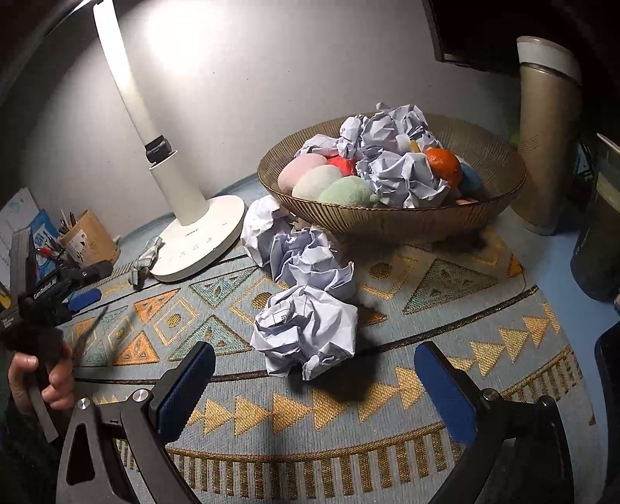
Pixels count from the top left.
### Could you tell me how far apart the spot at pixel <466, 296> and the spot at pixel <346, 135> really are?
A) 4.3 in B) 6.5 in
B

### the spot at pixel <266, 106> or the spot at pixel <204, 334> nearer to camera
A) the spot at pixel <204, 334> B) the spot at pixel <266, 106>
A

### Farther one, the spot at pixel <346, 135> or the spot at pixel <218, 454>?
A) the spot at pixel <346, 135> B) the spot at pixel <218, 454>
A

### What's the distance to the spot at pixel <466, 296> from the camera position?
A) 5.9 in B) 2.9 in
A

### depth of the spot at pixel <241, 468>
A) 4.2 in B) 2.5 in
A

